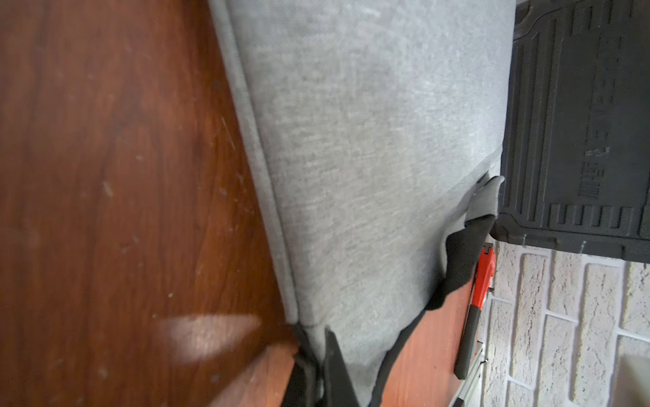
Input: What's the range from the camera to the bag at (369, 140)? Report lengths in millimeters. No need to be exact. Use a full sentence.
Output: The bag at (369, 140) lies at roughly 87 millimetres from the camera.
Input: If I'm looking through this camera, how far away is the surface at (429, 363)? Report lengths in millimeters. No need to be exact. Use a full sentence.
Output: The z-distance from the camera to the surface at (429, 363) is 263 millimetres.
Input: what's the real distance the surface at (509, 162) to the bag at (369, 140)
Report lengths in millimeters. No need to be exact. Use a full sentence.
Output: As the crow flies, the surface at (509, 162) to the bag at (369, 140) is 429 millimetres.
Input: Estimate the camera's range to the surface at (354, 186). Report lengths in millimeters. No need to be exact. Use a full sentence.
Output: The surface at (354, 186) is at a depth of 87 millimetres.
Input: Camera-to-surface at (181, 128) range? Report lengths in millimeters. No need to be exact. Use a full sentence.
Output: From where the picture was taken, the surface at (181, 128) is about 67 millimetres away.
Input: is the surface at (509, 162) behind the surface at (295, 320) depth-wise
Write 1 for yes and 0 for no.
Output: 1
